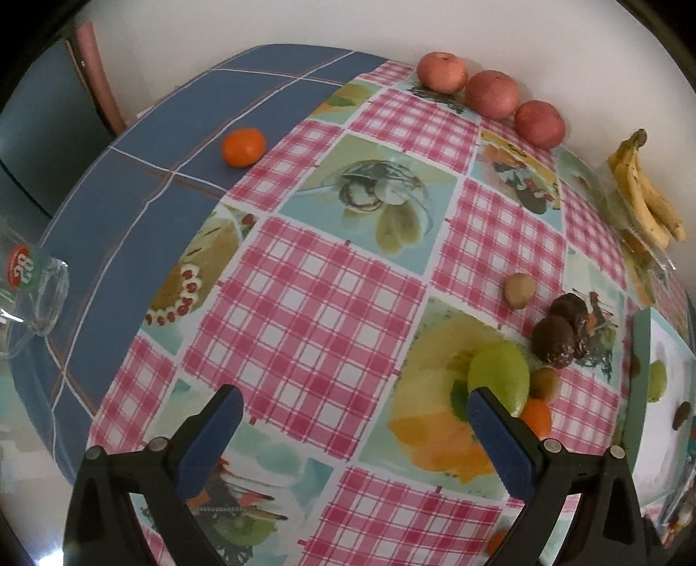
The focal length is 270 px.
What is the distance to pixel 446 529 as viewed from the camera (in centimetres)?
11.1

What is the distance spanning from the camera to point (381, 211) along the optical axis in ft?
0.656

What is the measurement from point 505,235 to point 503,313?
0.237 ft

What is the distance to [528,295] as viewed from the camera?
0.161 m

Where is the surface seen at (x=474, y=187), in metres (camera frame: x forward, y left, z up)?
(0.219, -0.116, 0.090)

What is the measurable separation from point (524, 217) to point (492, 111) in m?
0.179

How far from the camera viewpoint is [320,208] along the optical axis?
0.197 m

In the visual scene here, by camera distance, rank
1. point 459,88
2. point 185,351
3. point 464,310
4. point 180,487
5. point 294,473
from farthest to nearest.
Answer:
point 459,88 > point 464,310 > point 185,351 > point 294,473 > point 180,487

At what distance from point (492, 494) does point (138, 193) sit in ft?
1.305

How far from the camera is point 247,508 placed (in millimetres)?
112

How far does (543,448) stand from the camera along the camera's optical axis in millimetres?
55

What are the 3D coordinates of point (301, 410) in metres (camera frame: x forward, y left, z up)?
(0.142, 0.027, -0.073)

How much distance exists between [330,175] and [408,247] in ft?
0.293

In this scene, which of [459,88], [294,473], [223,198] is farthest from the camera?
[459,88]

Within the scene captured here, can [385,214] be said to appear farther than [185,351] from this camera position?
Yes

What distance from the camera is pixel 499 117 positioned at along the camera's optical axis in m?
0.274

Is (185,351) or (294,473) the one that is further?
(185,351)

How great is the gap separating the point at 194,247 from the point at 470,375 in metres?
0.208

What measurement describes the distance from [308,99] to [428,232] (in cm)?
22.1

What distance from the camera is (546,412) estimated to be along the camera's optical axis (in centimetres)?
12.1

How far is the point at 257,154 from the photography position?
20.5 cm

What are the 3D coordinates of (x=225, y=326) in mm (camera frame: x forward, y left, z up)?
(158, 78, -26)

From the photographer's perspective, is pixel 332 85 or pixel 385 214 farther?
pixel 332 85
